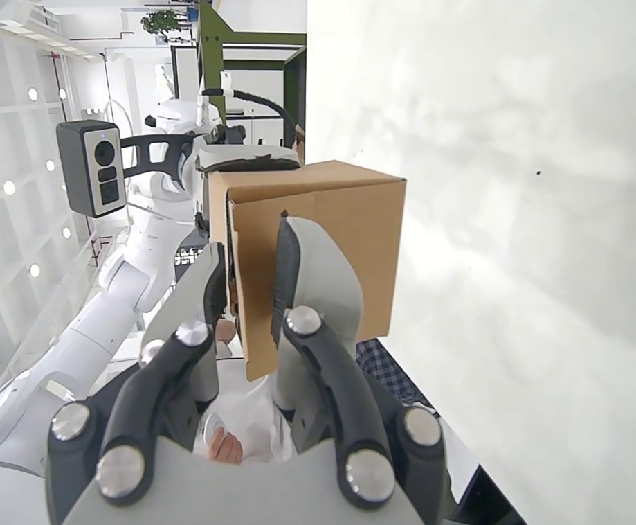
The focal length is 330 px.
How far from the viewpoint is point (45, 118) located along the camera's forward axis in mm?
4527

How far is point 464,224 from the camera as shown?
31.3cm

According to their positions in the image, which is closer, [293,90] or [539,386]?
[539,386]

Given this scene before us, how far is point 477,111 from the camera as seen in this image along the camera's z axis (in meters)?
0.276

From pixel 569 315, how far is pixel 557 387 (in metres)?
0.057

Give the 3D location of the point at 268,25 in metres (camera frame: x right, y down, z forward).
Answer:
(-0.304, -1.537, 1.972)

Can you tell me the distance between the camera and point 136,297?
0.513 metres

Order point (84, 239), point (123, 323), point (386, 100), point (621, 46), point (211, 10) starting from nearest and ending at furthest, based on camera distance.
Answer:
point (621, 46)
point (386, 100)
point (123, 323)
point (211, 10)
point (84, 239)

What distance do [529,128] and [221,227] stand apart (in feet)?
0.741

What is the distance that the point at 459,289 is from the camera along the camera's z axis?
0.332 meters

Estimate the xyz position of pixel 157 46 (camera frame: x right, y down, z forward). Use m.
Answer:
(-2.425, -3.330, 4.466)

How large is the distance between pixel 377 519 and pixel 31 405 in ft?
1.803

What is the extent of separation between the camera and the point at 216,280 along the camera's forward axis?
0.329ft

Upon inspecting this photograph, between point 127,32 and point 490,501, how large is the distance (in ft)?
20.650

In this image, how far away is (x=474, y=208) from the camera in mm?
299

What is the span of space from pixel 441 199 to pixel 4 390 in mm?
628

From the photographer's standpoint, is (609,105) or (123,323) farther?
(123,323)

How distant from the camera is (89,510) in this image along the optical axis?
0.152ft

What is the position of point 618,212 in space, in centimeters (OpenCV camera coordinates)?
(17.2, -2.9, 20.0)

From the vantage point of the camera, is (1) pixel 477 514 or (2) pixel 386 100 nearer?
(2) pixel 386 100

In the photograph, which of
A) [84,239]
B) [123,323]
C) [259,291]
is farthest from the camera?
[84,239]

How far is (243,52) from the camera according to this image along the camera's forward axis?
0.947m

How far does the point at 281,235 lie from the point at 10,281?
5.623 meters
